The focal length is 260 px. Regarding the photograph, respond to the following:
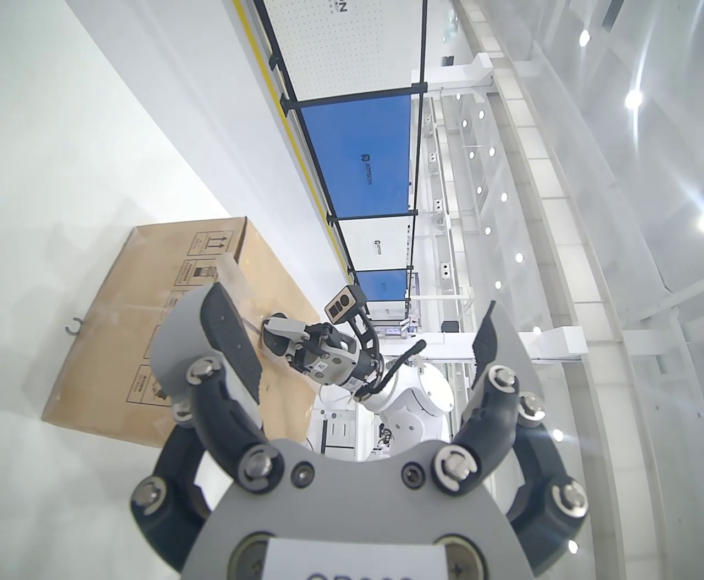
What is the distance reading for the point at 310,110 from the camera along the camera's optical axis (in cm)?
215.0

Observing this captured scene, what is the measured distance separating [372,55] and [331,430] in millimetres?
3433

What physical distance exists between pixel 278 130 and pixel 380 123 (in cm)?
85.6

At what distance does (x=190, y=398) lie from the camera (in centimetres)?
7.1

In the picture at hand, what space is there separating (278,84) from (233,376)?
2616 mm

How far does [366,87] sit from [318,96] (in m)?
0.389

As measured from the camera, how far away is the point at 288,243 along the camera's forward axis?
7.389ft

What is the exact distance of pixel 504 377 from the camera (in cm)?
7.7

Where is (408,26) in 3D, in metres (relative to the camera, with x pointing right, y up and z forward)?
(0.312, 1.711, 1.601)

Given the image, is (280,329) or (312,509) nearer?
(312,509)

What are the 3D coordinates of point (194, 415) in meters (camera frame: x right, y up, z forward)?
(-0.043, -0.033, 0.067)

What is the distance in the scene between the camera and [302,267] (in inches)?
100.09

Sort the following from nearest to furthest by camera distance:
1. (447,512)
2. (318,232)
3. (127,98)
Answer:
(447,512) < (127,98) < (318,232)

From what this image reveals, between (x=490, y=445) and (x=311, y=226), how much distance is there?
2884 mm

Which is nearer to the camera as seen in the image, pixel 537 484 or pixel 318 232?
pixel 537 484

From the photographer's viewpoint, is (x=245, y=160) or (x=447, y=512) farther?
(x=245, y=160)

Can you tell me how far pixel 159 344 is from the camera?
80 millimetres

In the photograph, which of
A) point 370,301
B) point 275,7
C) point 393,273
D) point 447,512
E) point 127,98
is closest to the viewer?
point 447,512

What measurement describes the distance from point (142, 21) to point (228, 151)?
0.626 meters

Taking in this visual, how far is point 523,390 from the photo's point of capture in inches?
3.20

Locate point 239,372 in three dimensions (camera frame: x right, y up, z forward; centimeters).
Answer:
(-4.1, -2.8, 8.7)

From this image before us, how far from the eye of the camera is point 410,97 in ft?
6.617

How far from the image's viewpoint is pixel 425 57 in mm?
1771
